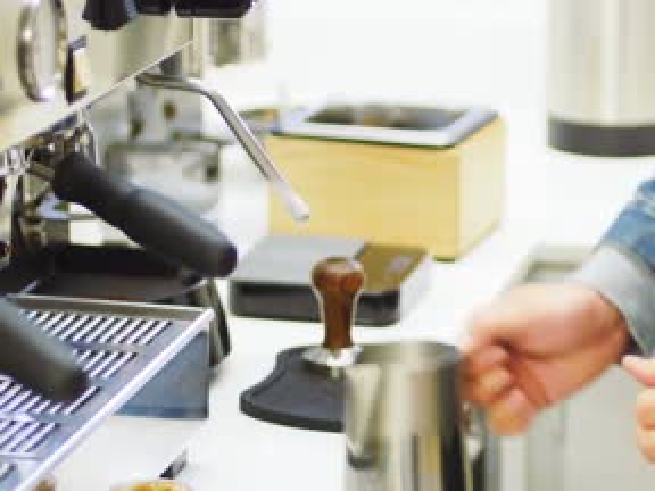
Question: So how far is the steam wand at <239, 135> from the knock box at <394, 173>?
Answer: ~73.0 centimeters

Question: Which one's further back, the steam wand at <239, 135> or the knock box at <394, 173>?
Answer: The knock box is farther.

